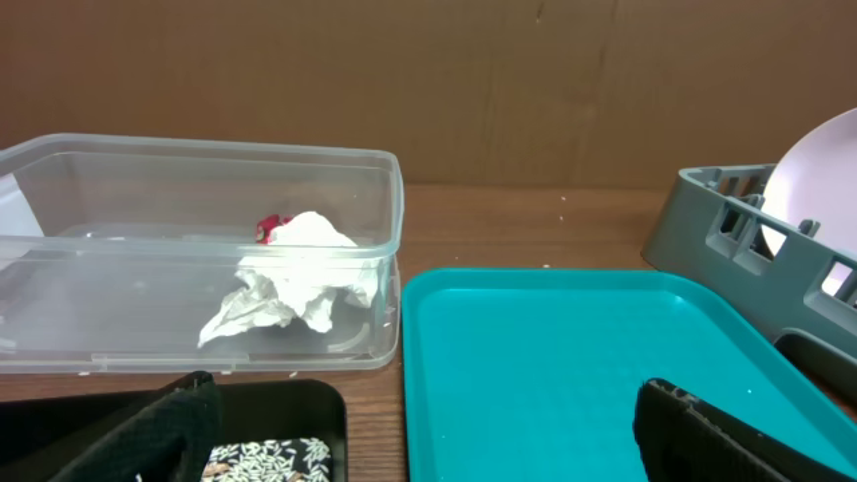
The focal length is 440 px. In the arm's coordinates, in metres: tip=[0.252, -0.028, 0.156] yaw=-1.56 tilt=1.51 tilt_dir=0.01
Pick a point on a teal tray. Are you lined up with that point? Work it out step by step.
Teal tray: pixel (537, 343)
Where the gripper would land if it went straight down: below the image
Gap right in the image ≈ 0.103 m
Gap up in the image ≈ 0.200 m
Image right, in the arm's axes = (cos(yaw), sin(yaw)) = (cos(-1.56), sin(-1.56)) = (0.011, -1.000)
Image up, in the arm's axes = (-sin(yaw), cos(yaw)) = (1.000, 0.011)
Move = gap right · image right + gap up · image up = 0.103 · (0.011, -1.000) + 0.200 · (1.000, 0.011) = (0.201, -0.101) m
Target = tip + move = (0.252, -0.028) + (0.201, -0.101) = (0.453, -0.129) m
Length of the move = √(0.201² + (-0.101)²) = 0.225 m
Lined up (within 0.02 m)? 0.225 ≥ 0.02, so no
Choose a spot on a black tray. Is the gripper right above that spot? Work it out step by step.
Black tray: pixel (277, 410)
Where the gripper would land if it went straight down: below the image
Gap right in the image ≈ -0.075 m
Gap up in the image ≈ 0.105 m
Image right, in the arm's axes = (cos(yaw), sin(yaw)) = (cos(-1.56), sin(-1.56)) = (0.011, -1.000)
Image up, in the arm's axes = (-sin(yaw), cos(yaw)) = (1.000, 0.011)
Move = gap right · image right + gap up · image up = -0.075 · (0.011, -1.000) + 0.105 · (1.000, 0.011) = (0.104, 0.076) m
Target = tip + move = (0.252, -0.028) + (0.104, 0.076) = (0.356, 0.048) m
Length of the move = √(0.104² + 0.076²) = 0.129 m
Lined up (within 0.02 m)? 0.129 ≥ 0.02, so no
